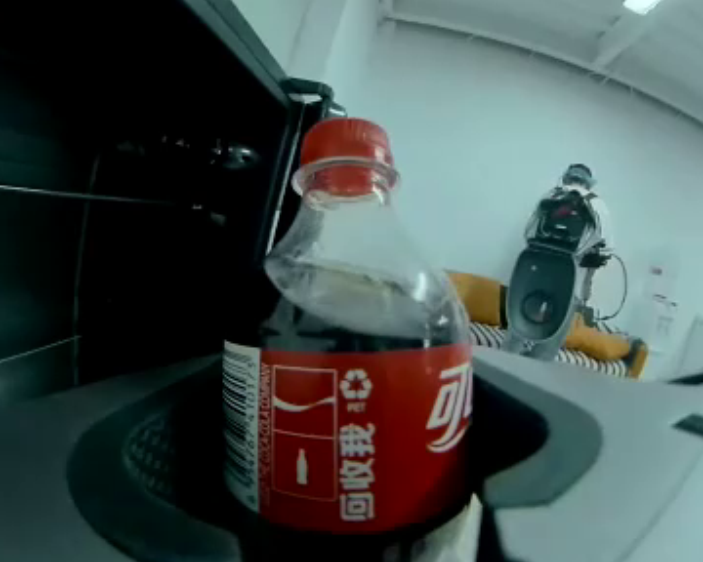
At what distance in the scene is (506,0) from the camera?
1.512 meters

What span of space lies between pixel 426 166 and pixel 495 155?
0.578 meters

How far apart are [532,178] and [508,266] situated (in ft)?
2.437

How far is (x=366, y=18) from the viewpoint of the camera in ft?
5.056

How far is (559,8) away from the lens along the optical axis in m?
1.393

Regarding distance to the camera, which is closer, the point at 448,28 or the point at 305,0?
the point at 305,0

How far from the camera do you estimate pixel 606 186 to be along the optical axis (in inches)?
79.48

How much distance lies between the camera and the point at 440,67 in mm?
1994

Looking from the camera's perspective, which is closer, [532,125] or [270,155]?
[270,155]

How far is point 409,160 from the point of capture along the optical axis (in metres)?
2.193

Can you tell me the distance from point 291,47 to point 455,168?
1541 millimetres

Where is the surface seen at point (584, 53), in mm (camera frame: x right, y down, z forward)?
(2106, -1831, 1693)

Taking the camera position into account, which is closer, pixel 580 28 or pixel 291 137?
pixel 291 137

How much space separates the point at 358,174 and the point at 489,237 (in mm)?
2452

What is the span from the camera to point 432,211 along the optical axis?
7.397ft

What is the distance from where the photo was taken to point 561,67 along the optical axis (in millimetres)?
1843

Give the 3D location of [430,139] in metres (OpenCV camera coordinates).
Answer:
(0.654, -1.112, 2.138)

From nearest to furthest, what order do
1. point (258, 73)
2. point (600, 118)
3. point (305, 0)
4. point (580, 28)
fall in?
point (258, 73) → point (305, 0) → point (580, 28) → point (600, 118)

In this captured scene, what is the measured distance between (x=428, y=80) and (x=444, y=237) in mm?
1317

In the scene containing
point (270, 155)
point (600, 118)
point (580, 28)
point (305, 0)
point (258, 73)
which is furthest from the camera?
point (600, 118)

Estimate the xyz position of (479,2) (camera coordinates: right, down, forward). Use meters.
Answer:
(1.110, -2.189, 1.625)

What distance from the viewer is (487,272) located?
230.1 centimetres

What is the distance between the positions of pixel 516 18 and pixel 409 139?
4.819 ft
